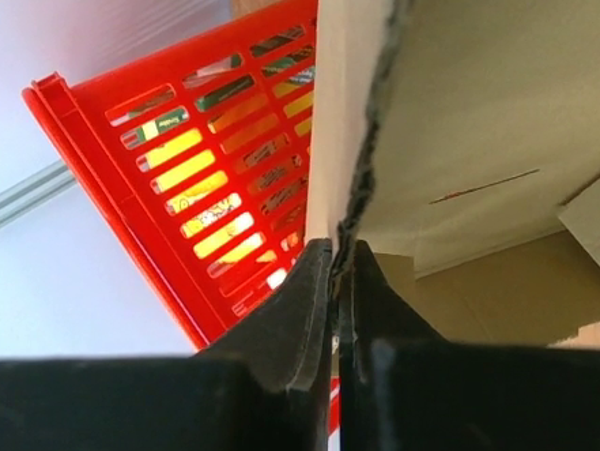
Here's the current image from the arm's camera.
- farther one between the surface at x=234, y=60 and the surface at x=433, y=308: the surface at x=234, y=60
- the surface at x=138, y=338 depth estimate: 80.3 cm
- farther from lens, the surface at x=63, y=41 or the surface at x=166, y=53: the surface at x=63, y=41
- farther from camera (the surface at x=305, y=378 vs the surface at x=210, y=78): the surface at x=210, y=78
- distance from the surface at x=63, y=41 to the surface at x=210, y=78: 36.3 cm
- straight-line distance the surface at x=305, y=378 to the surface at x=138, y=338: 77.5 cm
